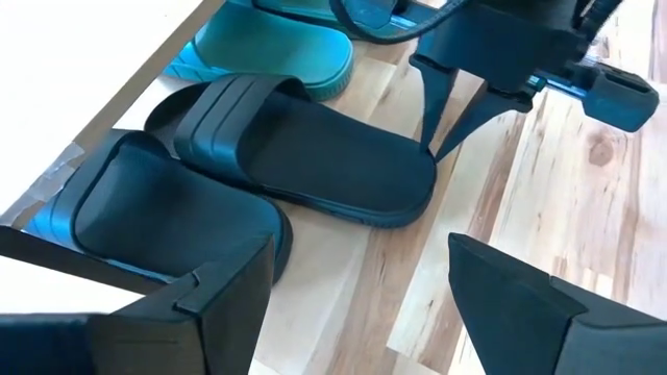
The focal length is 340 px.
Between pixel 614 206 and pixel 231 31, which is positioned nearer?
pixel 614 206

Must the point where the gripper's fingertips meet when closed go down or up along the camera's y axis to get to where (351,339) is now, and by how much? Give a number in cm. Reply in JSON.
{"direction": "down", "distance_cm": 8.9}

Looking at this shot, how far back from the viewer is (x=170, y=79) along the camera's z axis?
359 mm

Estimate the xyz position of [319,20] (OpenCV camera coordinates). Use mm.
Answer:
(-17, -178, 353)

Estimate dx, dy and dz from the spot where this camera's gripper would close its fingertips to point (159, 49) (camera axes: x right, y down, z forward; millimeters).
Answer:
(-102, -92, 64)

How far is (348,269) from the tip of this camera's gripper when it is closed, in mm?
161

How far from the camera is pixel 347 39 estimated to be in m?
0.33

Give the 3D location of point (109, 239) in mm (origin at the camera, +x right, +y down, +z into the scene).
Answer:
(-174, 38, 257)

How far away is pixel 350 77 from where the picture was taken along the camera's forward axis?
34.7 centimetres

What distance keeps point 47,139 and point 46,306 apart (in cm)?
19.2

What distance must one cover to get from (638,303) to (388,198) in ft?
0.64

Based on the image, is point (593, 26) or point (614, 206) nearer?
point (593, 26)

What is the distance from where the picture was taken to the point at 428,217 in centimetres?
27.9

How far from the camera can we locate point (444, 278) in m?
0.26

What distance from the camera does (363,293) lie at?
0.841 feet

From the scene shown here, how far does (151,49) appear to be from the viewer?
17.3 cm

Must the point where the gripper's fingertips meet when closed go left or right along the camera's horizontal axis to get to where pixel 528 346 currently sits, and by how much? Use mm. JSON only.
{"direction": "right", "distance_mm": 30}

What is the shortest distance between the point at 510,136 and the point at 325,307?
222mm

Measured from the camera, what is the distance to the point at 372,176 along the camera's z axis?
0.896 ft

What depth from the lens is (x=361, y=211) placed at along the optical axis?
0.863 feet

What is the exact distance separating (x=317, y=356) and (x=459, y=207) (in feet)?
0.53

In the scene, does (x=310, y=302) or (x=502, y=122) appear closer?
(x=310, y=302)

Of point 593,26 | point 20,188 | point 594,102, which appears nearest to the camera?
point 20,188

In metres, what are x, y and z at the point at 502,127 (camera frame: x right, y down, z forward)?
(0.155, -0.058, 0.311)

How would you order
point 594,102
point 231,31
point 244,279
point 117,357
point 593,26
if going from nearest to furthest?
point 117,357, point 244,279, point 593,26, point 594,102, point 231,31

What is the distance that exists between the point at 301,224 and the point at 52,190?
169mm

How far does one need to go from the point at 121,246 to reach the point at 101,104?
0.14m
